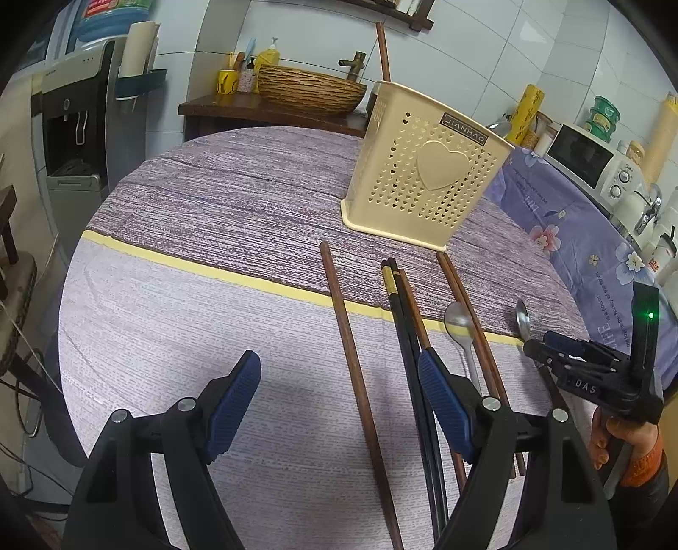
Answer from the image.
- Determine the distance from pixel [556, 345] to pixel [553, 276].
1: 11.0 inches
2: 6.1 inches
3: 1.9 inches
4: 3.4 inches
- 1
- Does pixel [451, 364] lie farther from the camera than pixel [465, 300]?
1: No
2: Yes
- 1
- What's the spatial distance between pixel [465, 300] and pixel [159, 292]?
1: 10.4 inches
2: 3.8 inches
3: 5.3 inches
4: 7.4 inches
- 1
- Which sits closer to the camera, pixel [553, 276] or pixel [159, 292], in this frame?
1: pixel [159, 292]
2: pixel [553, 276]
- 1
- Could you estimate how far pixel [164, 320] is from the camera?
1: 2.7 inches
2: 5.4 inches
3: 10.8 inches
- 2
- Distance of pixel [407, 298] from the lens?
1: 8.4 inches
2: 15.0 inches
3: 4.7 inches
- 1
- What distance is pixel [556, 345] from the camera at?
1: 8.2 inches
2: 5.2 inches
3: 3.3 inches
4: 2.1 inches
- 1
